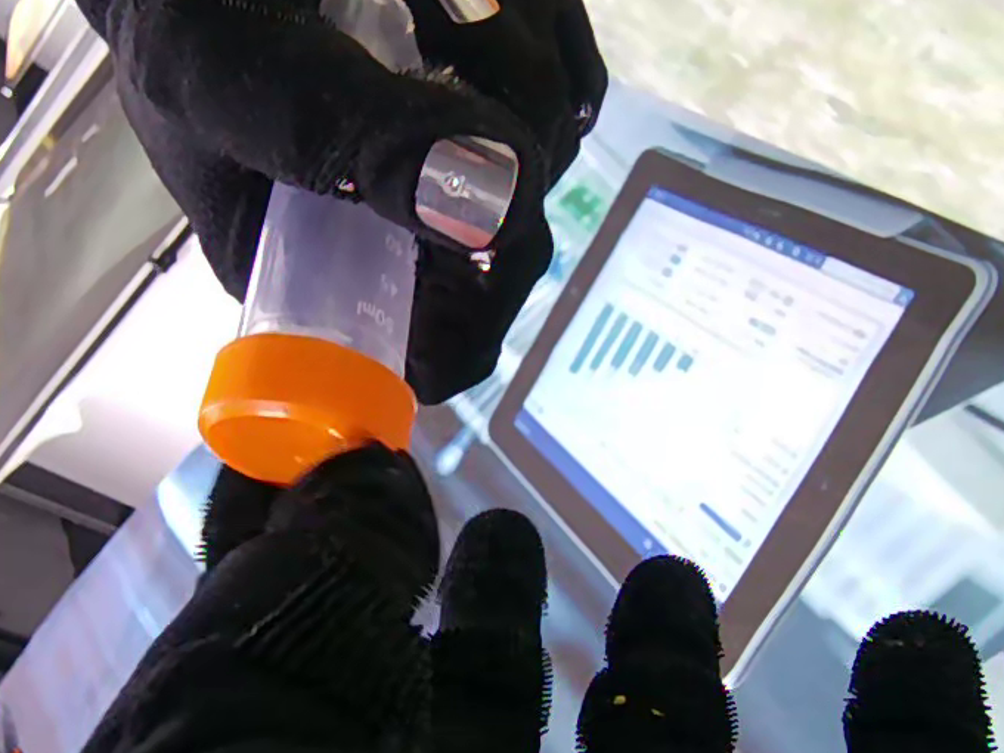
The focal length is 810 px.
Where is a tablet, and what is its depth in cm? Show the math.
Location: (755, 327)
Edge pixels: (600, 564), (821, 216)
Size in pixels = sqrt((821 - 600)^2 + (564 - 216)^2) = 412 px
True size: about 37.5 cm
Depth = focal length * true size / size in pixels = 810 * 37.5 / 412 = 73.7 cm
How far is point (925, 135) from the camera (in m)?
0.46
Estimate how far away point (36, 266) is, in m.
1.81
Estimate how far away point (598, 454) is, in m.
0.79
